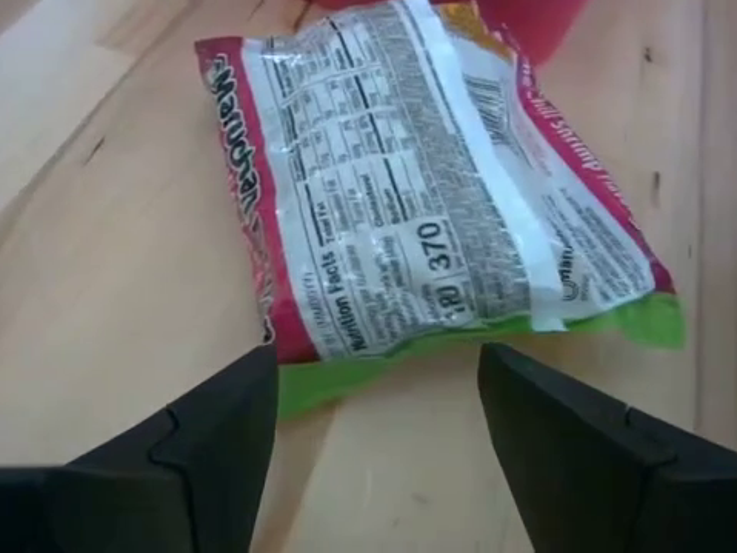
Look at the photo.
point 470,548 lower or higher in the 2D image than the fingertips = Lower
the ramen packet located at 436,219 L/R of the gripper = Right
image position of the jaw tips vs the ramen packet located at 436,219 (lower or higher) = Lower
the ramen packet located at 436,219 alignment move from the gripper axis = 1.3 cm to the right / 2.8 cm up
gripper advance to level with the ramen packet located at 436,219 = 2.4 cm
